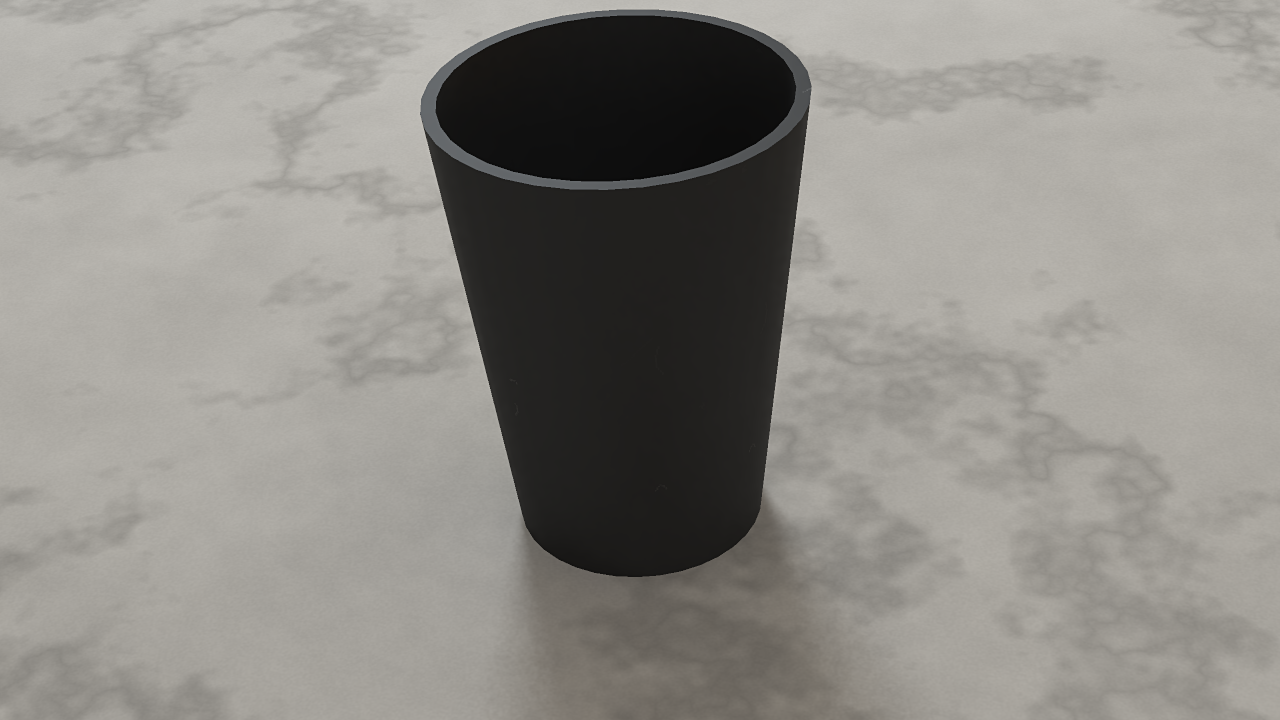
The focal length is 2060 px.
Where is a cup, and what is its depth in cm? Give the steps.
Location: (626, 272)
Edge pixels: (460, 270), (784, 310)
Apparent span = √((784 - 460)² + (310 - 270)²) = 326 px
Real span ≈ 6.5 cm
Depth = focal length × real span / apparent span = 2060 × 6.5 / 326 = 41.1 cm
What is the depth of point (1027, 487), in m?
0.456
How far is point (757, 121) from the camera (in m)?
0.425
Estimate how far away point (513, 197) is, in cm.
37.8
